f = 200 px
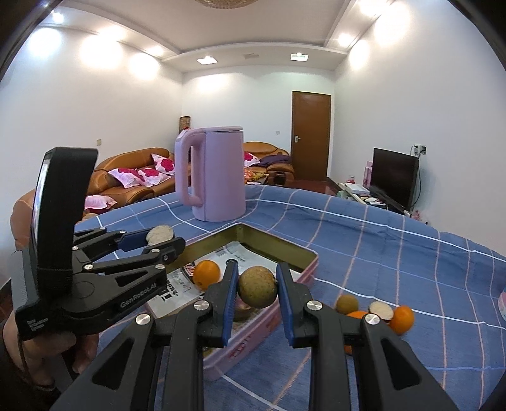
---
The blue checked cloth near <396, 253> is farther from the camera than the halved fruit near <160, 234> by 10.3 cm.
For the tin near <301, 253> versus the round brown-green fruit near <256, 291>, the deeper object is the tin.
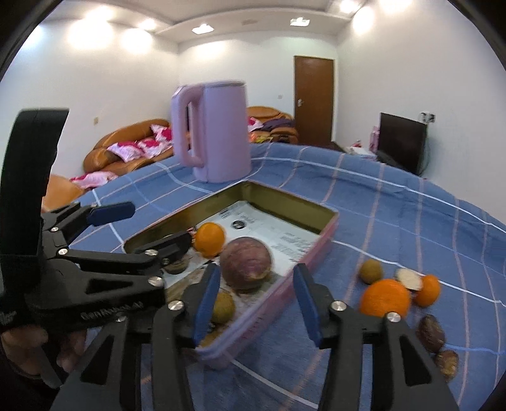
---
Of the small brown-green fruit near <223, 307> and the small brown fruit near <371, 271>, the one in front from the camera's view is the small brown-green fruit.
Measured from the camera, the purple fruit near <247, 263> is 15.5 cm away.
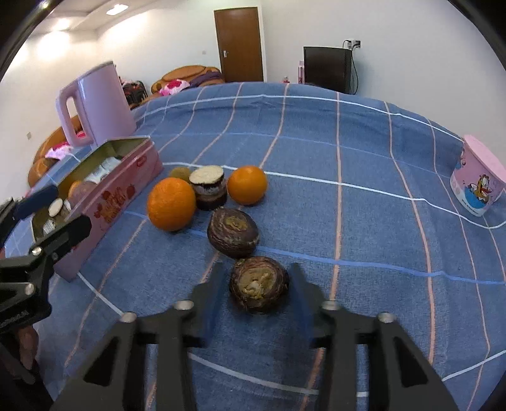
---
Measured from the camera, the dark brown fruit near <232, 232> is 12.8 cm away.
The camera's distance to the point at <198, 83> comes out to 262.3 cm.
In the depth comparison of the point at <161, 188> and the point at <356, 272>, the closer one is the point at <356, 272>.
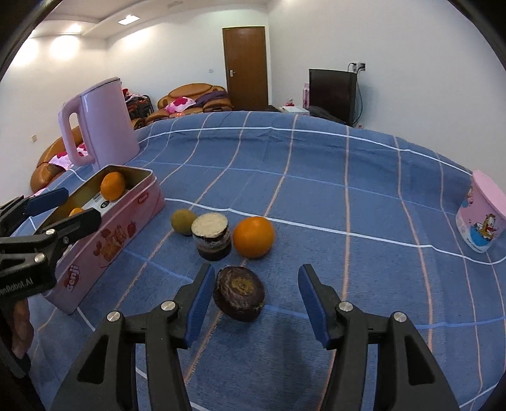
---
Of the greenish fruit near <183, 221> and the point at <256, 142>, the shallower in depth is the greenish fruit near <183, 221>.
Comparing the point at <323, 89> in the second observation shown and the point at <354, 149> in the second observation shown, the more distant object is the point at <323, 89> in the second observation shown.
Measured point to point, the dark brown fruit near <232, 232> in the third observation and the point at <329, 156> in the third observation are 16.8 cm apart.
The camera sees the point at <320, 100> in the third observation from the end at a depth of 347.6 cm.
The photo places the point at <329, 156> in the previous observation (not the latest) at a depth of 22.3 cm.
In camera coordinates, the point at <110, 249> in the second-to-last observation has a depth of 15.2 cm.
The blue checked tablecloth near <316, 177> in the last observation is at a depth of 25.9 cm.
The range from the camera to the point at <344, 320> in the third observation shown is 6.3 cm.
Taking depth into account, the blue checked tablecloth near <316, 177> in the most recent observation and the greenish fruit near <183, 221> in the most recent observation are 18.4 cm apart.
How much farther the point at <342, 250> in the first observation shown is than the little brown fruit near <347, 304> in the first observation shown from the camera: 13.6 cm.
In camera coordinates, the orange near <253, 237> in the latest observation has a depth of 15.6 cm.
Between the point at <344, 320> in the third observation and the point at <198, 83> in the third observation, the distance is 357.7 cm.
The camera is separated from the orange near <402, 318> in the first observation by 14.9 cm.
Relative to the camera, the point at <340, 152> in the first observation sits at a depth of 340.4 cm.
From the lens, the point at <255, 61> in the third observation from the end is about 313.8 cm away.
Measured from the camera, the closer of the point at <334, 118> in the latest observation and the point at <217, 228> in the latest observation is the point at <217, 228> in the latest observation.
